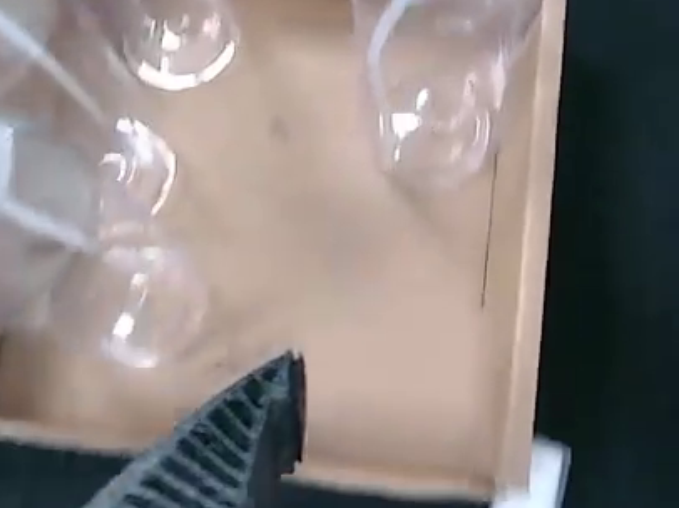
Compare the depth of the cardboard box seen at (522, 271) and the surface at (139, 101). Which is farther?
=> The surface at (139, 101)
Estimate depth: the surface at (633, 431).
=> About 20.8 centimeters
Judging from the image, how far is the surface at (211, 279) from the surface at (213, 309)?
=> About 0.9 centimeters
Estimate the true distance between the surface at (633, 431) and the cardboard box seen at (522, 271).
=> About 7.3 centimeters
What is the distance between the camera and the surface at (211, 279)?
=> About 22.9 centimeters
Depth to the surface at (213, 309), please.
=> About 22.7 centimeters
